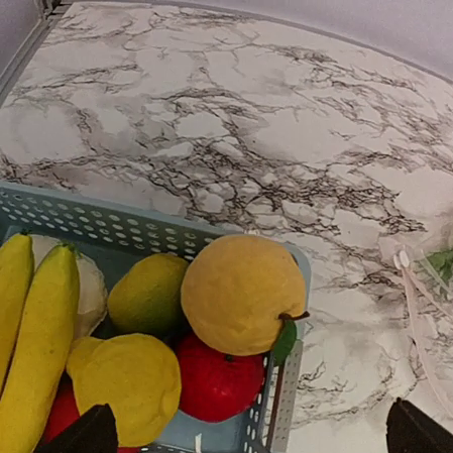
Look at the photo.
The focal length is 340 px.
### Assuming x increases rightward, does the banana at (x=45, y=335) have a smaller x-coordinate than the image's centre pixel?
yes

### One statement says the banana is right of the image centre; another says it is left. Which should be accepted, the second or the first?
the second

